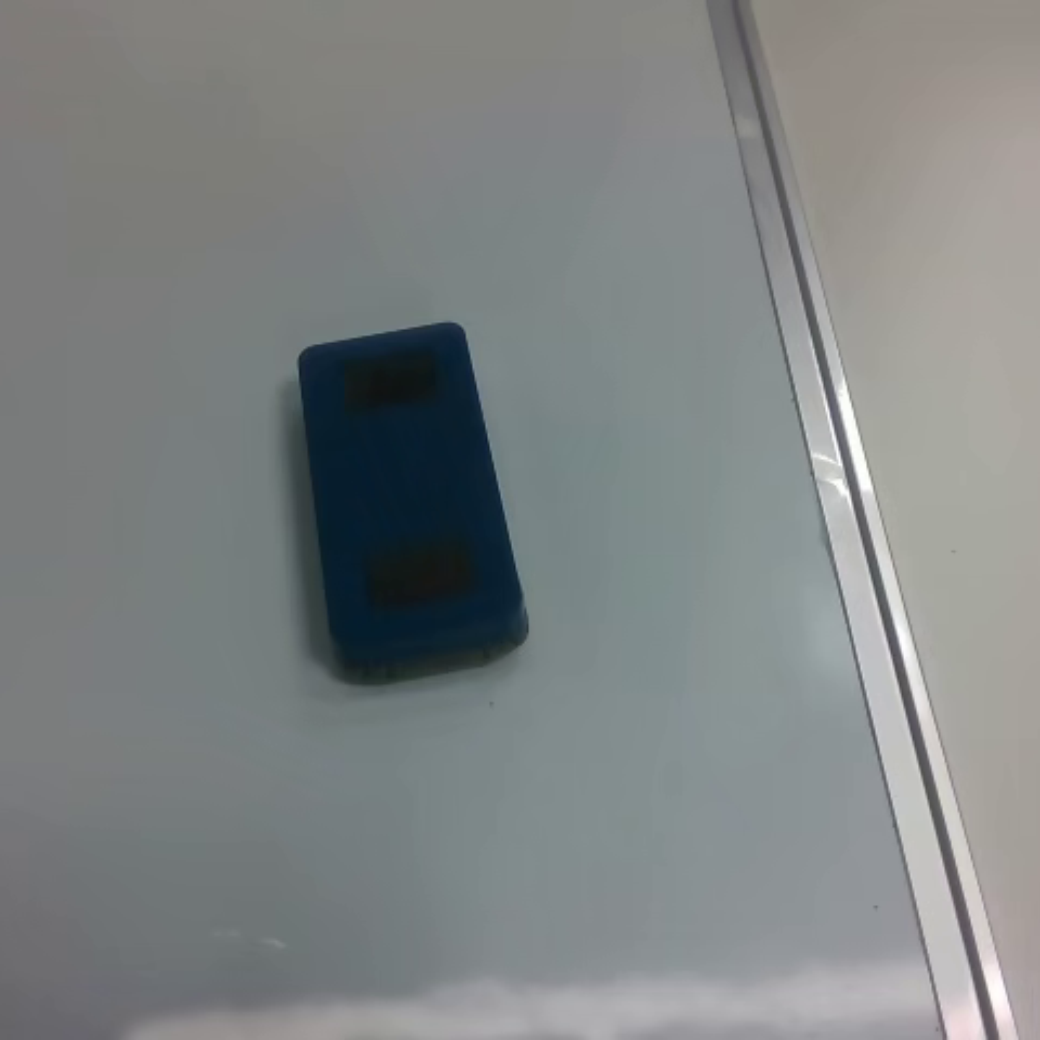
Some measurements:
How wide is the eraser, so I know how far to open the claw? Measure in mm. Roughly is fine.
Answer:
55 mm
